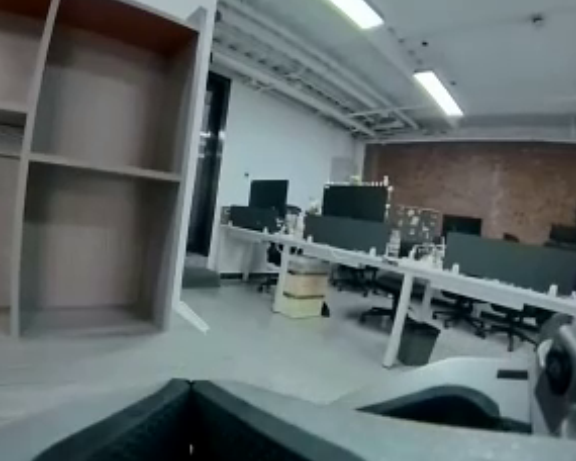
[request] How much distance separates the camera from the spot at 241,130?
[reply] 403.1 cm.
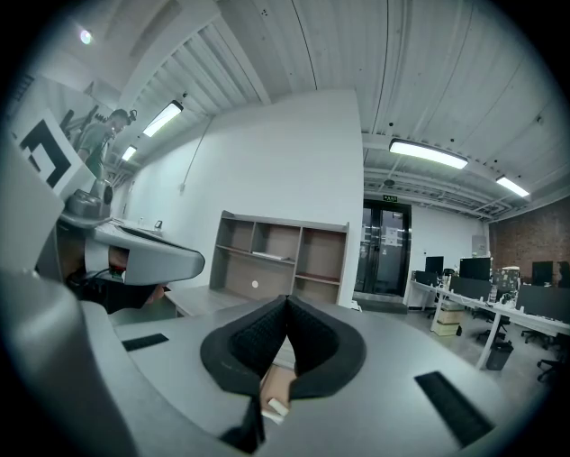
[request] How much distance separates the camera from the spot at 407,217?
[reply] 294.8 cm.
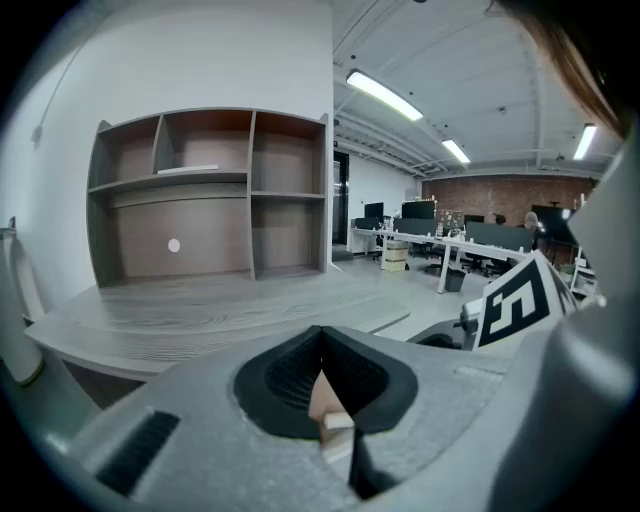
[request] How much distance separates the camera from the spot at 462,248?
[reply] 154.1 cm.
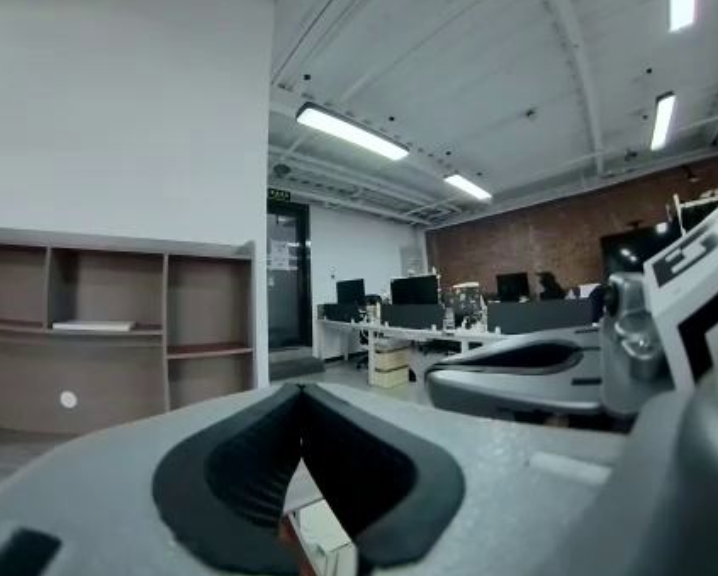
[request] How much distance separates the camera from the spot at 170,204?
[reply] 64.3 cm.
